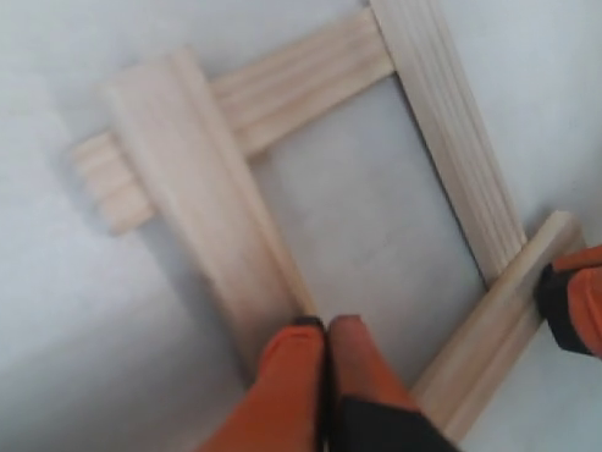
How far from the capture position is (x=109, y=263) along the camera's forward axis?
0.116 metres

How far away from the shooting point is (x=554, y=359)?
0.646ft

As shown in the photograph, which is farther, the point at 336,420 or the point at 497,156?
the point at 497,156

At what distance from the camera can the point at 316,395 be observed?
0.293 ft

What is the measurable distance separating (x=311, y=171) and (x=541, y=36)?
0.370 ft

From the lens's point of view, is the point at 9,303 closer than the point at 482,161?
Yes

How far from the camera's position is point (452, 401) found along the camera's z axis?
0.488 feet

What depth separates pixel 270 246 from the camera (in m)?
0.120

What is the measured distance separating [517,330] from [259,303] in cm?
8.4

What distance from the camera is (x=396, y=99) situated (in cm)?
15.7

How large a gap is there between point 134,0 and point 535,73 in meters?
0.135

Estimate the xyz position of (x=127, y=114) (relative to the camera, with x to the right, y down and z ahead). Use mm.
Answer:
(-30, -19, 105)

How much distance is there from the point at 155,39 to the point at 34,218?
0.141ft

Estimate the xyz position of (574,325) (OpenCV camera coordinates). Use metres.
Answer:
(0.074, 0.027, 0.162)

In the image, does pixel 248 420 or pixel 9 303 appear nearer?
pixel 248 420

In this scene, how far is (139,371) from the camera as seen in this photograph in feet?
0.390

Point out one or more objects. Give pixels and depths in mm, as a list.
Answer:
- wide flat stick [195,178]: 111 mm
- ridged stick [288,73]: 129 mm

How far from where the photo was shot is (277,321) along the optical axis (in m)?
0.121
